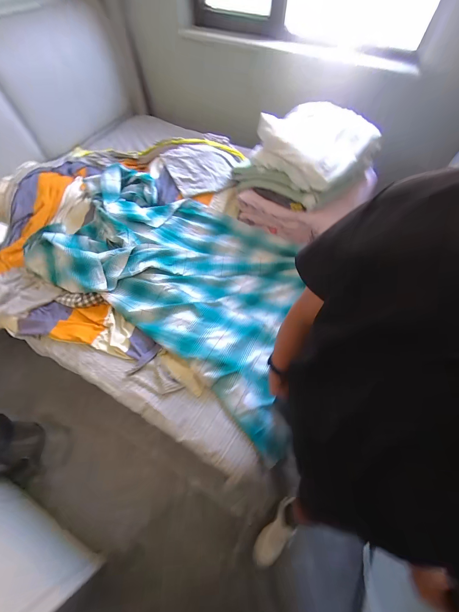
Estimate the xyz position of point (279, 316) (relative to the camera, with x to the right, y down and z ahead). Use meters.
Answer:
(0.209, 0.045, 1.018)

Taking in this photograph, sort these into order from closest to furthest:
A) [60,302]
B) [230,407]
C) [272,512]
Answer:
[230,407], [60,302], [272,512]

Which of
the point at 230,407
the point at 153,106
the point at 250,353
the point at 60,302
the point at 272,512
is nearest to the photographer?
the point at 230,407

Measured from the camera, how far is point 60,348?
962 mm

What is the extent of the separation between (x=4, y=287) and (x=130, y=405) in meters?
0.739

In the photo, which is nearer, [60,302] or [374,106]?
[60,302]

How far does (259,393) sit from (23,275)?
1.129m

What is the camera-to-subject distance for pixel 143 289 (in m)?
1.032

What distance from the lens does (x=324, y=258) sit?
1.250 ft

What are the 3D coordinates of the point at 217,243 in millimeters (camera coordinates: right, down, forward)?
(-58, -305, 1198)

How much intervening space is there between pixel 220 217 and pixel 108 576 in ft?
5.072

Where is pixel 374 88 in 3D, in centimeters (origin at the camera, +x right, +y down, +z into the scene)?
(66.3, -99.1, 111.7)

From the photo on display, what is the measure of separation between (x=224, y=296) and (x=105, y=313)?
1.681ft

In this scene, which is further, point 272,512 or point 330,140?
point 272,512

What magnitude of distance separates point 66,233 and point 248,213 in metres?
0.841

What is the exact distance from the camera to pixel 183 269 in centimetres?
110.8

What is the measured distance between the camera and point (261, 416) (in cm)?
82.4

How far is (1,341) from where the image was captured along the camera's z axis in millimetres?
1442

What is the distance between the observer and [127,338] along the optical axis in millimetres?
965

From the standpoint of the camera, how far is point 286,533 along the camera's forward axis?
3.162ft

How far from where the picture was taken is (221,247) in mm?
1196

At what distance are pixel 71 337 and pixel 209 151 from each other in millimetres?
1045

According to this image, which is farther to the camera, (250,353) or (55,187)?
(55,187)
